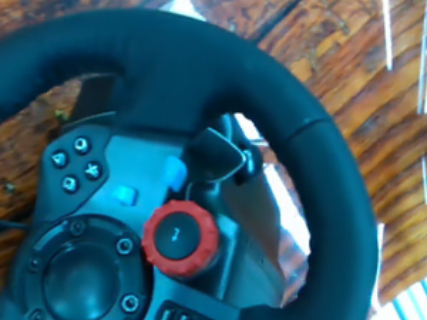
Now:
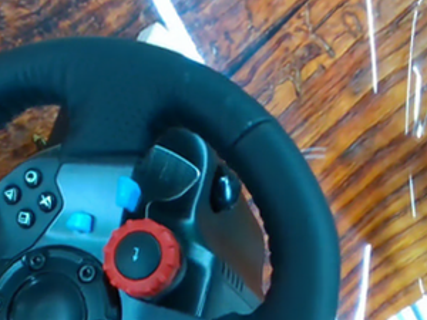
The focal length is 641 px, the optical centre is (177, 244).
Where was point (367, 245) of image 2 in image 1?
[381, 223]
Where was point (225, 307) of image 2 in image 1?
[249, 278]
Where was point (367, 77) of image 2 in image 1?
[381, 54]
